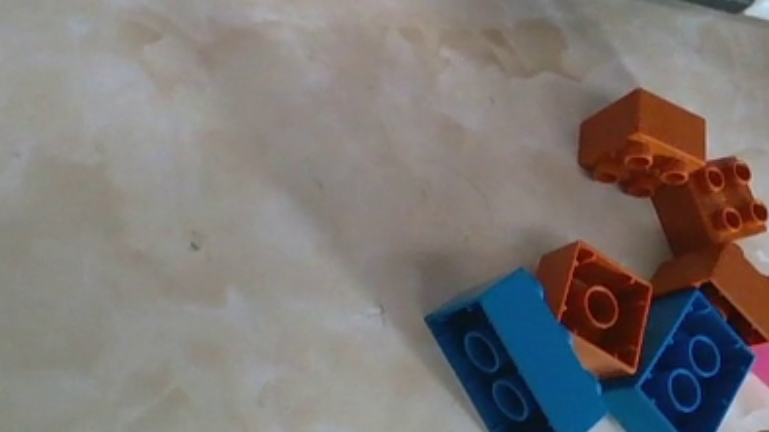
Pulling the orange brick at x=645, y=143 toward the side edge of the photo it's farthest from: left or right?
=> left
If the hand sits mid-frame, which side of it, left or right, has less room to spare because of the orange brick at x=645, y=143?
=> right
